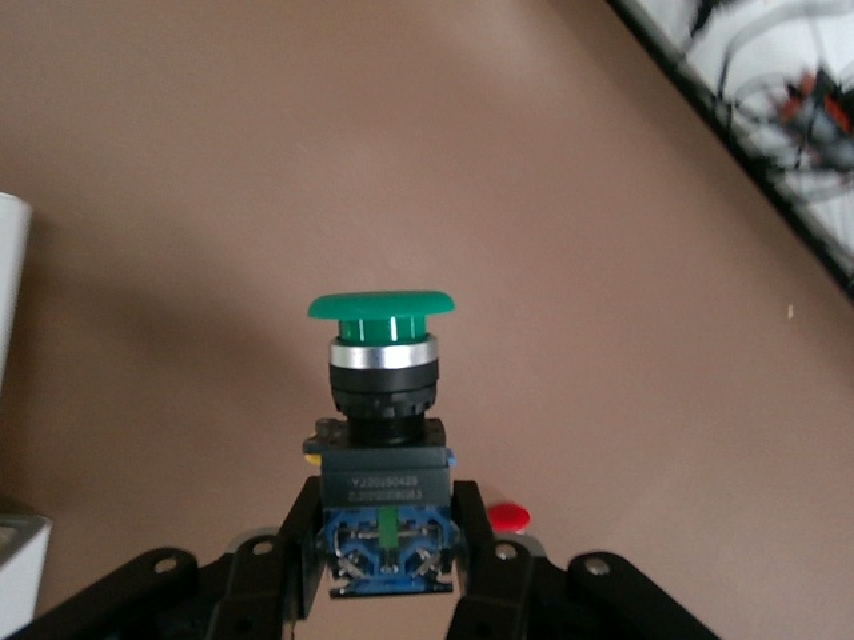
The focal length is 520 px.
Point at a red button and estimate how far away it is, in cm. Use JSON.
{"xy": [509, 519], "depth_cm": 44.2}
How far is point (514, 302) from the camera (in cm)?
45.1
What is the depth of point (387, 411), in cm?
13.3
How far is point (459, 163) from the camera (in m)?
0.43
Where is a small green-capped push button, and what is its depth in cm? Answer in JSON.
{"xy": [375, 319], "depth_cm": 13.3}
